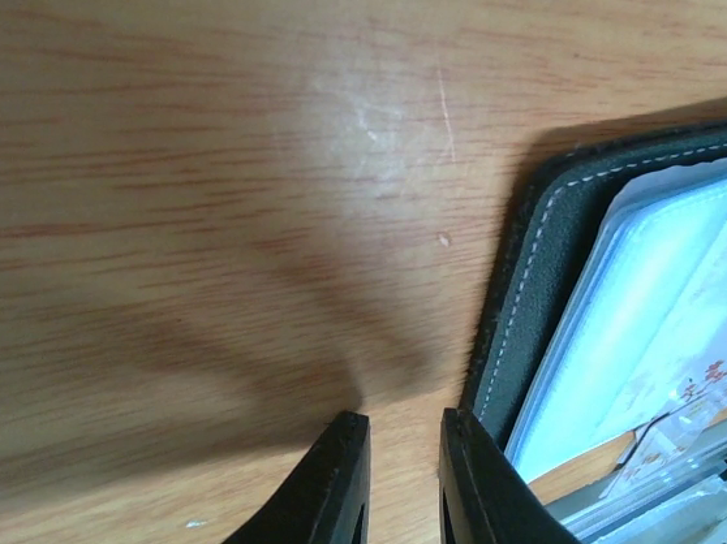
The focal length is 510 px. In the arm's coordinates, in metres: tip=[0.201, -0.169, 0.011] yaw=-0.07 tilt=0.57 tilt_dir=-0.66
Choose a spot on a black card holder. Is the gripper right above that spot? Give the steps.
Black card holder: pixel (568, 194)
Going straight down, the gripper lands at: (388, 408)
Error right in the picture ≈ 0.027 m
Error up in the picture ≈ 0.047 m
Picture right, in the arm's axes = (cos(yaw), sin(yaw)) = (cos(-0.07), sin(-0.07)) = (0.998, -0.070)
Picture up, in the arm's axes = (-sin(yaw), cos(yaw)) = (0.070, 0.998)
Move = error right × picture right + error up × picture up = 0.027 × (0.998, -0.070) + 0.047 × (0.070, 0.998) = (0.030, 0.045) m
New position = tip + move = (0.201, -0.169) + (0.030, 0.045) = (0.231, -0.124) m
Length of the move = √(0.030² + 0.045²) = 0.054 m
Lined up (within 0.02 m)? 0.054 ≥ 0.02, so no
